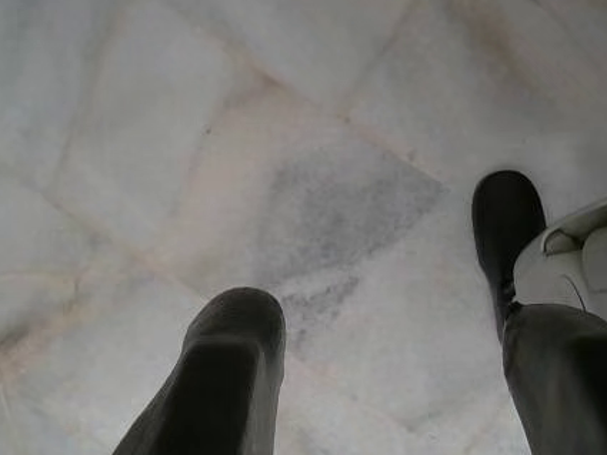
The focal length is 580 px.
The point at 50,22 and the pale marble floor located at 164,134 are 0.19 meters apart.
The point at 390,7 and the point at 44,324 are 0.55 meters apart.
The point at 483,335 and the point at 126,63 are 0.50 meters apart.
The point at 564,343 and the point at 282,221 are 0.58 meters apart.
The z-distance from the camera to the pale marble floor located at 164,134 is 0.67 meters.
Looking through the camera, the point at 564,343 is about 0.08 meters away.
